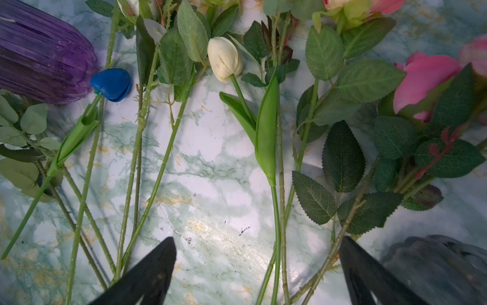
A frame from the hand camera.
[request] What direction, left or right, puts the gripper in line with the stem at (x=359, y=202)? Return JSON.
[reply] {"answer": "right"}
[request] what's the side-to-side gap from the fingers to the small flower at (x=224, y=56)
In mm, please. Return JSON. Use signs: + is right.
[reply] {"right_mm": -32}
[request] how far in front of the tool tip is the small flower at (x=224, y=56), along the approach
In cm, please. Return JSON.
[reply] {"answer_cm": 13.9}
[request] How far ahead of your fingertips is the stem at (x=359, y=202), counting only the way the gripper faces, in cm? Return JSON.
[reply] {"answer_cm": 6.1}
